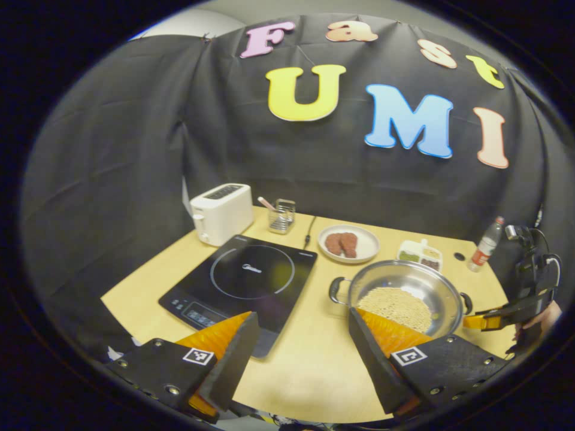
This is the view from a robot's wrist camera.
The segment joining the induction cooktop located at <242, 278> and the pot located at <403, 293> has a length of forty-one centimetres.
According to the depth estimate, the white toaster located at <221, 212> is sixty centimetres from the camera.
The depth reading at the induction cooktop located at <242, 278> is forty-three centimetres.
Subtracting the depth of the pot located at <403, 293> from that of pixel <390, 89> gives twelve centimetres.
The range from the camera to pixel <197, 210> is fifty-nine centimetres.
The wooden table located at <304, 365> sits twenty-five centimetres from the camera.
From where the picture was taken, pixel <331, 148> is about seventy-two centimetres away.
